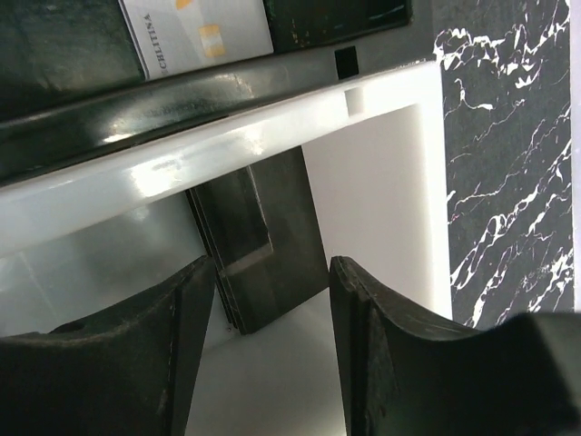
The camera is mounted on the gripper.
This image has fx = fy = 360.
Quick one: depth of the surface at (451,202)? 25.9 cm from the camera.
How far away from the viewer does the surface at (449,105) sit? I'd say 23.3 cm.
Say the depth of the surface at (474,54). It's 23.5 cm away.
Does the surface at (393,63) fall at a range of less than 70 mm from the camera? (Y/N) N
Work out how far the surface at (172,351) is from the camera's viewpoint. Roughly 9.0 cm from the viewpoint.
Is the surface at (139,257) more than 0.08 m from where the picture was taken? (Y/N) Y
